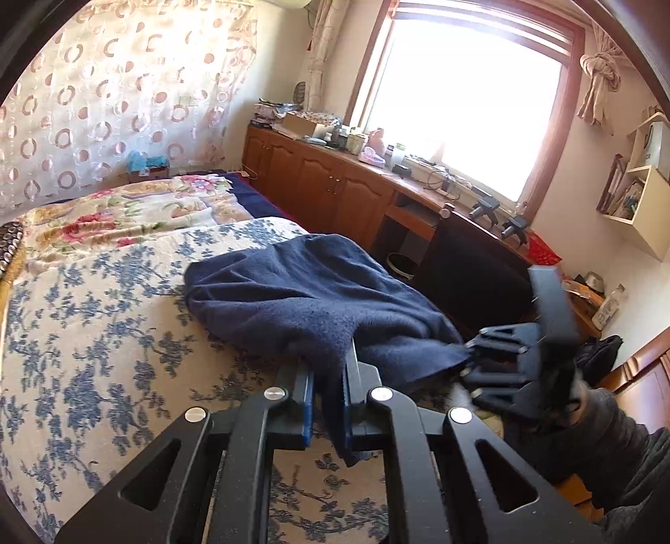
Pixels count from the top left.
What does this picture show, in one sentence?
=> Gripper jaws are holding a dark blue cloth over a bed in a bright, cluttered bedroom, with a person's arm and another black gripper on the right.
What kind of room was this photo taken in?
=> It was taken in a bedroom.
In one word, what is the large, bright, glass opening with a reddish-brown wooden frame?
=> Window
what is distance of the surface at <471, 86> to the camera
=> About 109.8 centimeters from the camera.
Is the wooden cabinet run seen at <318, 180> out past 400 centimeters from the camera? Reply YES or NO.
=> NO.
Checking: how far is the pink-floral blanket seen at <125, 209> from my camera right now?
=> About 82.1 centimeters from the camera.
